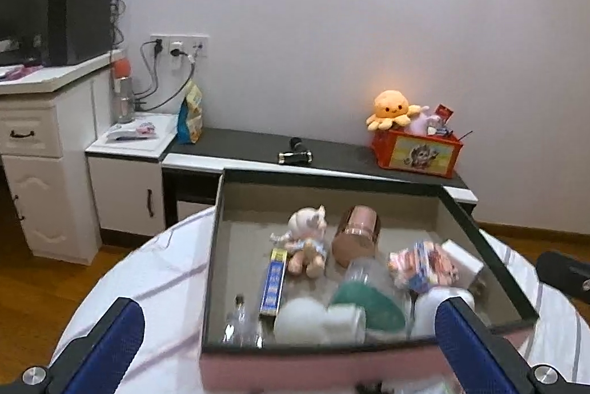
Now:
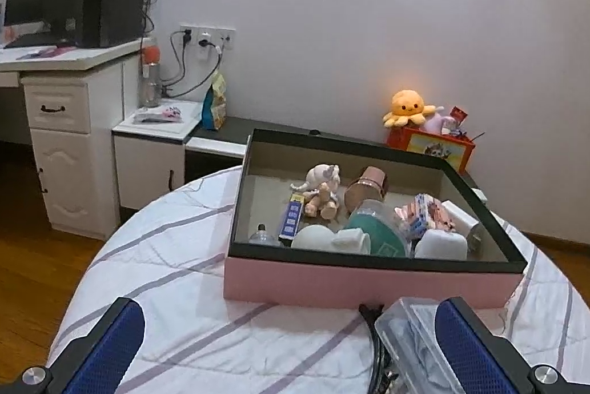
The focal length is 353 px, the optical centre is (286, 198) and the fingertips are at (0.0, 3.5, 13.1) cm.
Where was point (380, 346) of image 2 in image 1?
out of view
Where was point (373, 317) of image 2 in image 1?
out of view
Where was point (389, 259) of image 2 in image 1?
[388, 343]
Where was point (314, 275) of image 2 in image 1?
[302, 367]
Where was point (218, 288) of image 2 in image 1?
[196, 376]
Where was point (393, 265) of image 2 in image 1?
[393, 348]
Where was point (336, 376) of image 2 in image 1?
out of view
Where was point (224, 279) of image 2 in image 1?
[201, 366]
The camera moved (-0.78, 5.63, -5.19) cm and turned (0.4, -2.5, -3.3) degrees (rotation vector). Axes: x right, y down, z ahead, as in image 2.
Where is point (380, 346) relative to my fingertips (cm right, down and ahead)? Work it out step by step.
In image 1: out of view, so can't triangulate
Depth ≈ 24.7 cm
Right of the camera ≈ 7.2 cm
Down from the camera ≈ 11.4 cm
Offset = (right, down, depth) − fingertips = (7.2, 11.4, 24.7) − (0.0, 3.5, 13.1) = (7.2, 7.9, 11.6) cm
Between the fingers? no
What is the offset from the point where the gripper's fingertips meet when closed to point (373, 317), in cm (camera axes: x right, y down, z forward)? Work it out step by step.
In image 1: out of view, so can't triangulate
Depth ≈ 27.7 cm
Right of the camera ≈ 7.3 cm
Down from the camera ≈ 9.9 cm
Offset = (right, down, depth) − fingertips = (7.3, 9.9, 27.7) − (0.0, 3.5, 13.1) = (7.3, 6.4, 14.6) cm
Between the fingers? no
